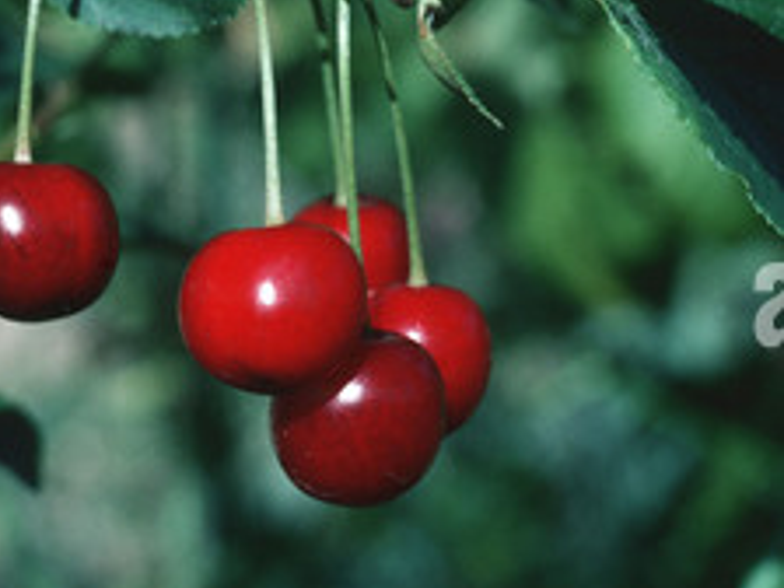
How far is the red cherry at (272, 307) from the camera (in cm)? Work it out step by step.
Endpoints: (178, 305), (367, 305)
Physical size ~ 2.2 cm
Size in pixels = 367 - 178 = 189 px
Focal length ~ 2780 px
Distance = focal length * physical size / size in pixels = 2780 * 2.2 / 189 = 32.4 cm
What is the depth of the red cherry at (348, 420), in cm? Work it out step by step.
Endpoints: (271, 420), (446, 420)
Physical size ~ 2.1 cm
Size in pixels = 446 - 271 = 175 px
Distance = focal length * physical size / size in pixels = 2780 * 2.1 / 175 = 33.4 cm
